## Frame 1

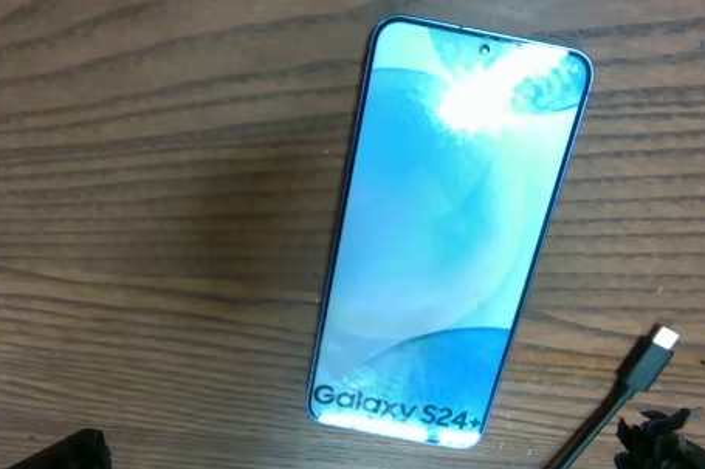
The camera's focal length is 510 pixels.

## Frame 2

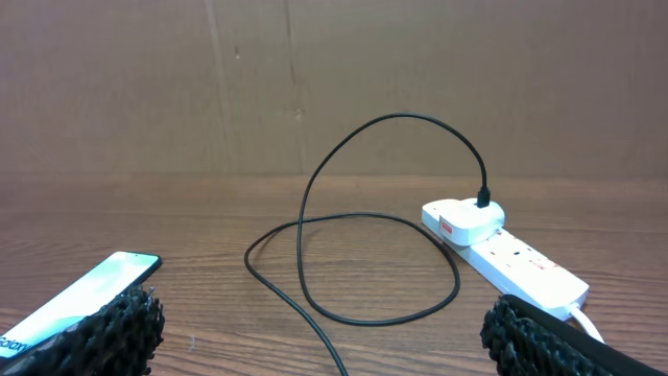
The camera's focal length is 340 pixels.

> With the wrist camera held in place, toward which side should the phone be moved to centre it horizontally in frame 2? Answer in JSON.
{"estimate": "right"}
